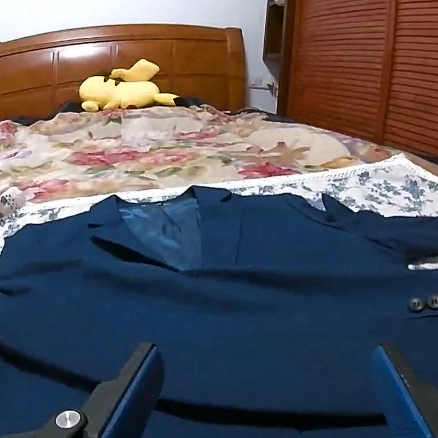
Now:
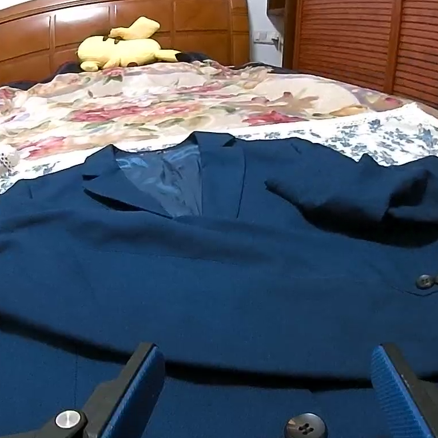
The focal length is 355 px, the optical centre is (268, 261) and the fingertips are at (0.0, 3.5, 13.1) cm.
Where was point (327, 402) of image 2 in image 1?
out of view
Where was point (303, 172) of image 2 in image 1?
[296, 231]
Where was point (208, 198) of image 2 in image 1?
[207, 253]
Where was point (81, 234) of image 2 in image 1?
[91, 283]
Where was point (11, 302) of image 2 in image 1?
[28, 343]
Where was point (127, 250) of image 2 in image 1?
[134, 299]
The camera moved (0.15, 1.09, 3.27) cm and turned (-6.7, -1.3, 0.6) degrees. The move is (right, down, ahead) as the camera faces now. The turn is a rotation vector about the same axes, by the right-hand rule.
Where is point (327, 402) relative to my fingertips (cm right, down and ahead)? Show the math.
Match in image 1: out of view, so can't triangulate
Depth by eye ≈ 16.3 cm
Right of the camera ≈ 2.9 cm
Down from the camera ≈ 6.9 cm
From the fingertips = (right, down, depth) - fingertips = (2.9, 6.9, 16.3) - (0.0, 3.5, 13.1) = (2.9, 3.4, 3.2) cm
Between the fingers? no
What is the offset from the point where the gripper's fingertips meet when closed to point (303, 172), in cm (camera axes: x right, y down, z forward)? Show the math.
Match in image 1: (296, 231)
Lens distortion: too large to triangulate
Depth by eye ≈ 34.7 cm
Right of the camera ≈ 3.5 cm
Down from the camera ≈ -8.9 cm
From the fingertips = (right, down, depth) - fingertips = (3.5, -8.9, 34.7) - (0.0, 3.5, 13.1) = (3.5, -12.4, 21.6) cm
Between the fingers? no
